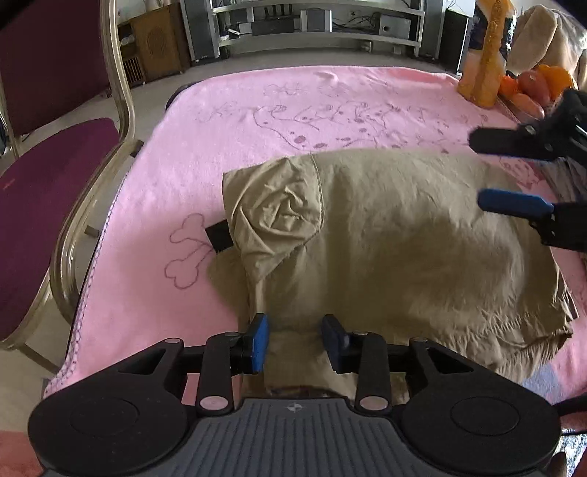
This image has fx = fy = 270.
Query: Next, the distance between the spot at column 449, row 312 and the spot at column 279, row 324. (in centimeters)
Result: It comes to 10.0 cm.
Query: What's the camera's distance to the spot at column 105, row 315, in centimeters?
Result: Roughly 17.3 cm from the viewpoint.
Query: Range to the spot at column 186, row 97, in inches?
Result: Around 15.2 in.
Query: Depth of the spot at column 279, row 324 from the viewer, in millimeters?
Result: That's 147 mm.
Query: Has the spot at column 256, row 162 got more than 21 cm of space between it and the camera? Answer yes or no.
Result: Yes.
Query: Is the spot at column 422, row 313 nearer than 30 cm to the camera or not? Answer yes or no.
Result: Yes.
